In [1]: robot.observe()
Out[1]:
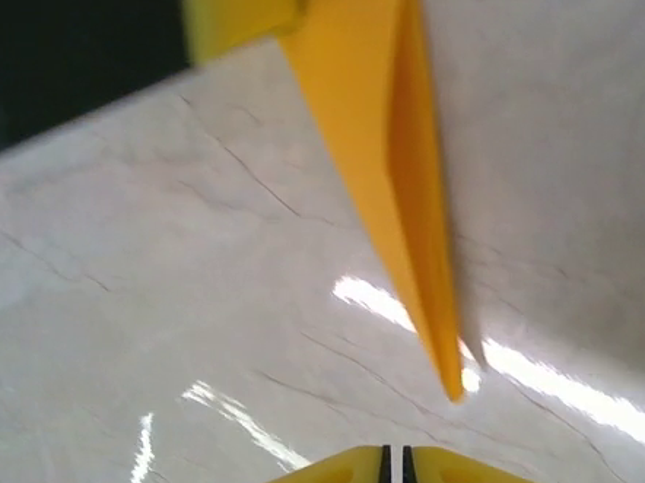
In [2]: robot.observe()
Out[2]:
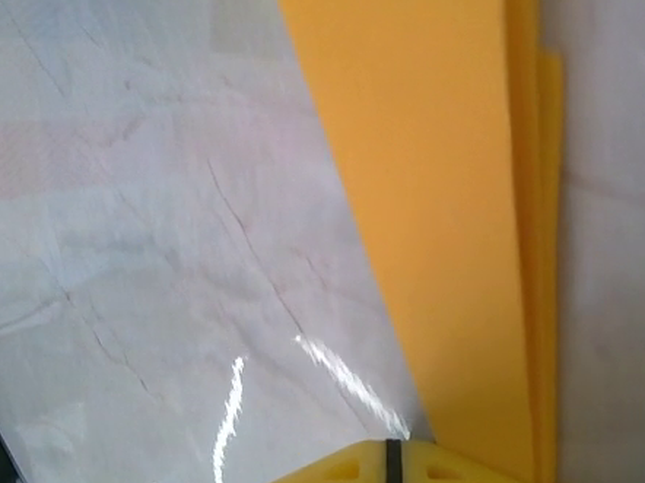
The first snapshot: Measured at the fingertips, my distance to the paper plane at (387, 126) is 7 cm.
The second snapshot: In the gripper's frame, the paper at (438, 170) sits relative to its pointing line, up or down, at 5 cm up.
